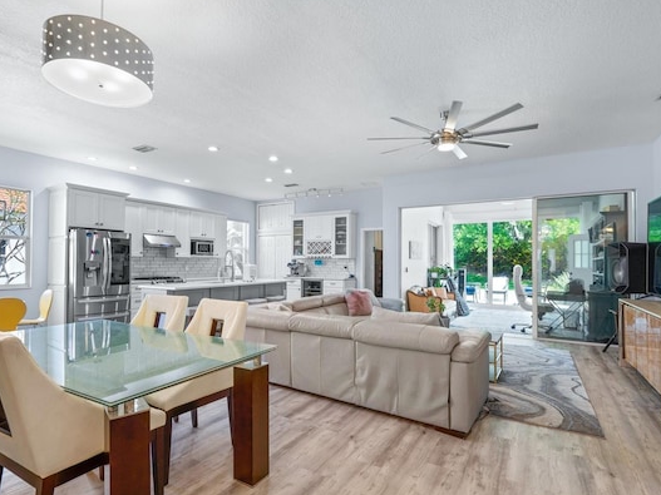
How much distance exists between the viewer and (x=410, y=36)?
2736 mm

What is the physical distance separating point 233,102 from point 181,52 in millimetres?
949

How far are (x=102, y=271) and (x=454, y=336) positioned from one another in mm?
5200

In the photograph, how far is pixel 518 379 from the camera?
3996 millimetres

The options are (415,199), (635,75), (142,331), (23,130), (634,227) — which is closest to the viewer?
(142,331)

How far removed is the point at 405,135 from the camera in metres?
4.88

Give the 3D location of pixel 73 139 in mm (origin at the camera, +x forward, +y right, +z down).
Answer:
(4803, -3468, -1451)

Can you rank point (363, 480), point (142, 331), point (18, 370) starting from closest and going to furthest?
1. point (18, 370)
2. point (363, 480)
3. point (142, 331)

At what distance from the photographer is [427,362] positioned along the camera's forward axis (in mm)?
2744

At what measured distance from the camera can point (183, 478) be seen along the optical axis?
6.73 feet

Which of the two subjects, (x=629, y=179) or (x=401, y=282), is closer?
(x=629, y=179)

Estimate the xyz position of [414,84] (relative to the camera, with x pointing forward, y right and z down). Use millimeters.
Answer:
(3474, 761, -1494)

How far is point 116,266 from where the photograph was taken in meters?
5.66

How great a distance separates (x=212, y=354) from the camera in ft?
6.55

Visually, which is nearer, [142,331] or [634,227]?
[142,331]

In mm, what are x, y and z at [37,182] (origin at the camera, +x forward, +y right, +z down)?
(5418, -4499, -998)

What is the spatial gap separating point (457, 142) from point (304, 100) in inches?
63.6

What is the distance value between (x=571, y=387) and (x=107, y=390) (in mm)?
4080

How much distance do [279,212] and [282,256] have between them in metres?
1.16

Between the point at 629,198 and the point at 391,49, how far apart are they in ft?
15.2

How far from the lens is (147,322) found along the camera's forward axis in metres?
3.12

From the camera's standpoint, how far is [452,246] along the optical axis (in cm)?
1152

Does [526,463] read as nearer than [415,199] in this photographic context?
Yes
